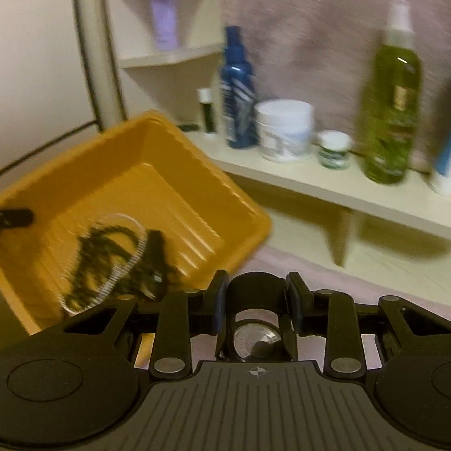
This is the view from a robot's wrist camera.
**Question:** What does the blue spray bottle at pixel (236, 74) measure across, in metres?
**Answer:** 0.038 metres wide.

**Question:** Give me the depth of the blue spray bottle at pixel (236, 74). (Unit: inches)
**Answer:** I'd say 12.9 inches.

